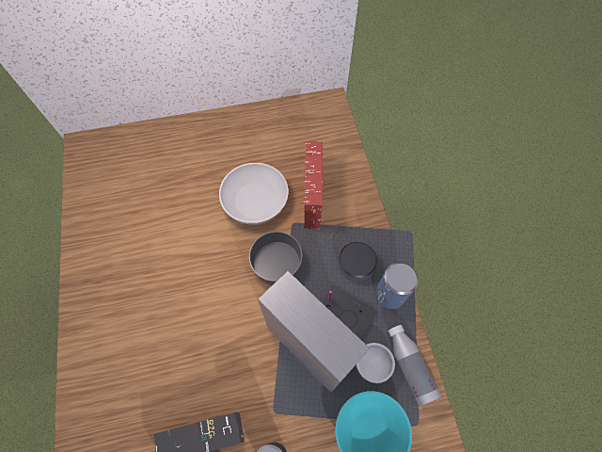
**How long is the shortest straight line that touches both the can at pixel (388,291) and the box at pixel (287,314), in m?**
0.14 metres

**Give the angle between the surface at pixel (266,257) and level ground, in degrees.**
0 degrees

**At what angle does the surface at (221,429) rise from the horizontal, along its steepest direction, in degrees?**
0 degrees

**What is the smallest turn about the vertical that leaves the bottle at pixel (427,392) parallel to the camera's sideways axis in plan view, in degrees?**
69 degrees

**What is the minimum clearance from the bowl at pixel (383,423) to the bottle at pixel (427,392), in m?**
0.04 metres

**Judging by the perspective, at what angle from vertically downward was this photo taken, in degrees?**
25 degrees

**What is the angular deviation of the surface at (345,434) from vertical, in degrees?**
33 degrees

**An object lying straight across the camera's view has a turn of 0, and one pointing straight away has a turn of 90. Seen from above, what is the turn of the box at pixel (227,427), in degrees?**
14 degrees

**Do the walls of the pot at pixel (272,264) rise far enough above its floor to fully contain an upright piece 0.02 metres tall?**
yes

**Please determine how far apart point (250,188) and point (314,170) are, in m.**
0.19 metres

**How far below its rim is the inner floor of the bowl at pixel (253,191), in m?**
0.04 metres

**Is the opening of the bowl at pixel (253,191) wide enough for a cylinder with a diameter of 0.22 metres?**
no

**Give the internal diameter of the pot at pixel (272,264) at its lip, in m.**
0.11 metres

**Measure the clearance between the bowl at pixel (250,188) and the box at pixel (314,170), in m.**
0.04 metres

